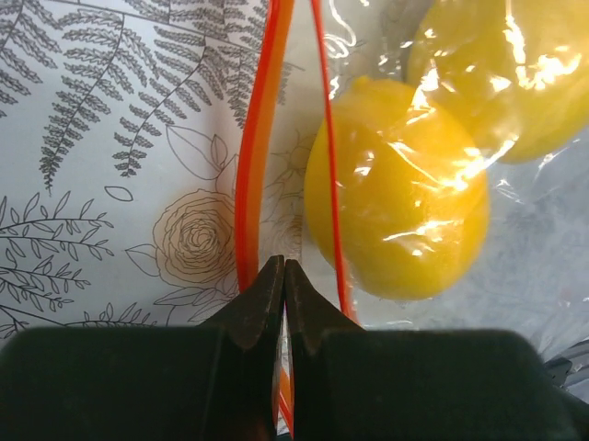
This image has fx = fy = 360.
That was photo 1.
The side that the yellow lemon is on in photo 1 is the right.
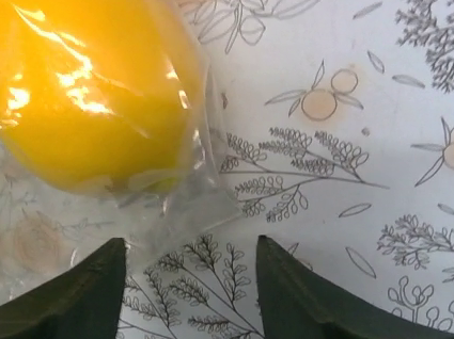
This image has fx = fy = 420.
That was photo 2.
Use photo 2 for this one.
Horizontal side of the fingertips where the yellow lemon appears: left
